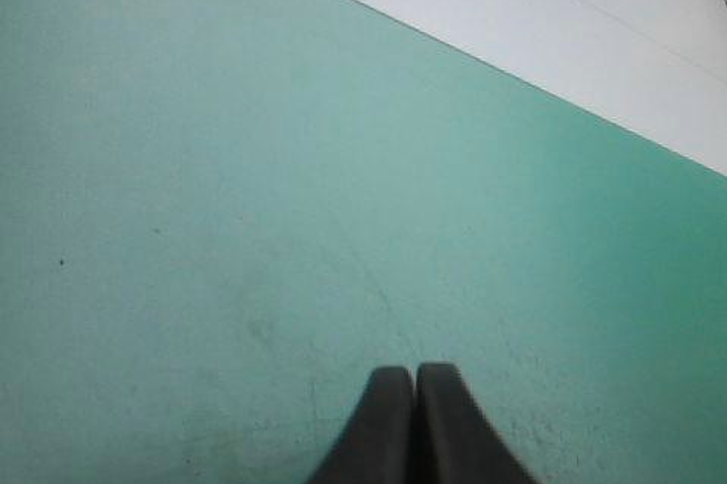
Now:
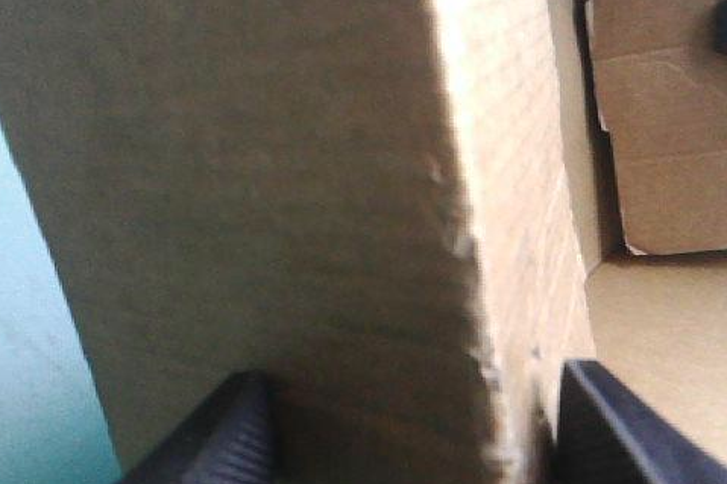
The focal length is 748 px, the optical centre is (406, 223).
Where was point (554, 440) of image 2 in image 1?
on the gripper
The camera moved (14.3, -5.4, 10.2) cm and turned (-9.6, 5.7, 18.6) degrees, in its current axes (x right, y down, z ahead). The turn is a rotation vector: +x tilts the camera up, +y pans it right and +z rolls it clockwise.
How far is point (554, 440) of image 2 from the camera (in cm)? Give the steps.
Match in image 1: it moves with the camera, so can't triangulate
Estimated depth ≈ 12.1 cm
